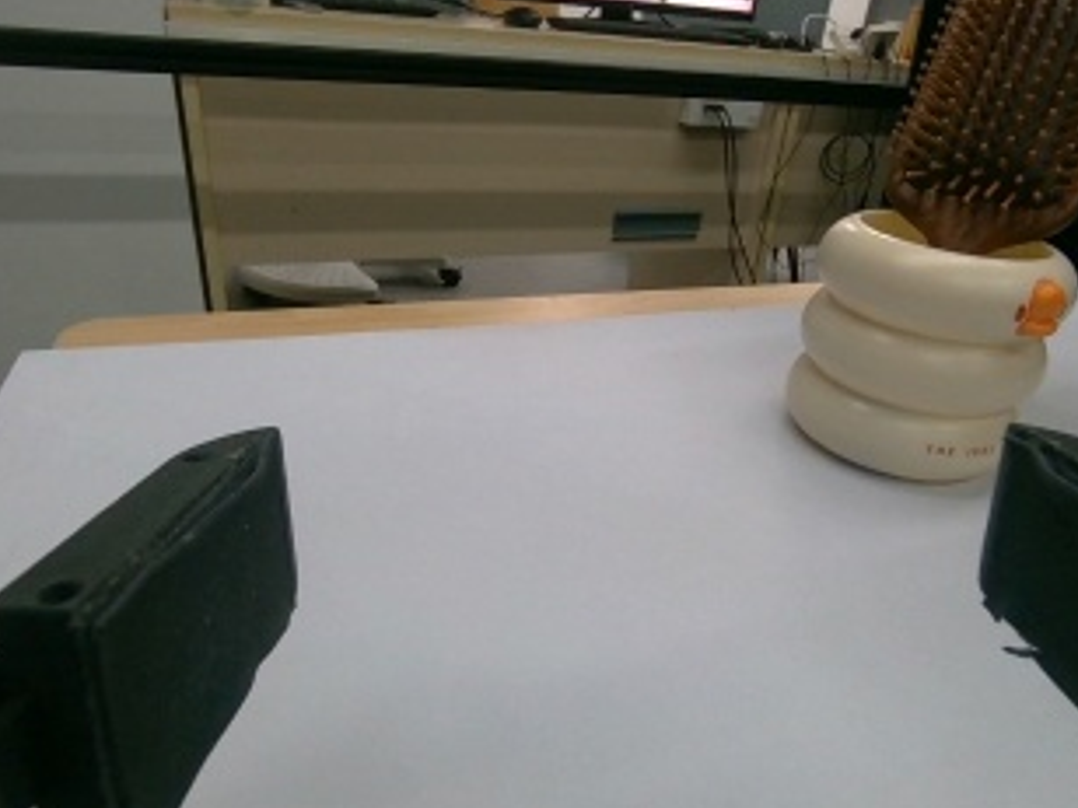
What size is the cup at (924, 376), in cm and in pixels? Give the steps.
Actual size ≈ 9.6 cm
Edge pixels: (903, 478), (950, 252)
Size in pixels = √((950 − 903)² + (478 − 252)²) = 231 px
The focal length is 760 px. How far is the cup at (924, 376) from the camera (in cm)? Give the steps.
Depth = focal length × actual size ÷ size in pixels = 760 × 9.6 ÷ 231 = 31.6 cm
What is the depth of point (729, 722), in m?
0.210
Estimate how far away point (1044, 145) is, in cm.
30.9
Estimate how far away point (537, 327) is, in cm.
45.4
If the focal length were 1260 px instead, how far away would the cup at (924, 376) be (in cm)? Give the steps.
Depth = focal length × actual size ÷ size in pixels = 1260 × 9.6 ÷ 231 = 52.4 cm
